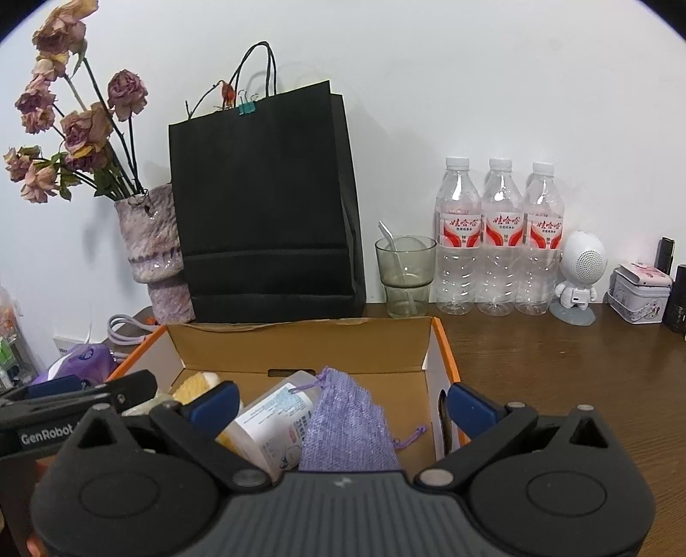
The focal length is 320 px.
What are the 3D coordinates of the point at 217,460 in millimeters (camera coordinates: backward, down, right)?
(-60, 33, -27)

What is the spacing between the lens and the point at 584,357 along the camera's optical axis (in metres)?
0.318

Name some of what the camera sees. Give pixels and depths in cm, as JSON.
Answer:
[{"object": "purple burlap pouch", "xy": [347, 424], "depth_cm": 22.3}, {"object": "labelled plastic bottle", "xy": [275, 416], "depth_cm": 21.9}]

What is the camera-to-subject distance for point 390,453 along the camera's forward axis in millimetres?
213

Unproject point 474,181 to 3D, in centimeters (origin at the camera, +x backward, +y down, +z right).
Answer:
(-39.7, -17.8, 18.3)

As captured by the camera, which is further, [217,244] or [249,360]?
[217,244]

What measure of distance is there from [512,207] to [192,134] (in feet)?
1.433

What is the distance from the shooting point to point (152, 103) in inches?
16.41

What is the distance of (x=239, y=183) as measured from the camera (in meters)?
0.366

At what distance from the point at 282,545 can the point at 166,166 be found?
2.015 feet

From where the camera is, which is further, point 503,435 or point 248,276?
point 248,276

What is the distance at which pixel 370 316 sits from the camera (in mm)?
472

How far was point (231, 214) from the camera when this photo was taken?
383mm

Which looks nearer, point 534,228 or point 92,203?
point 534,228

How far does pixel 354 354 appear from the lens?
338 millimetres

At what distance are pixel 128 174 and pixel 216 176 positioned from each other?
8.27 inches

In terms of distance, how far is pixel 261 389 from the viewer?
341 mm

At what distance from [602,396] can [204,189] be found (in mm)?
547
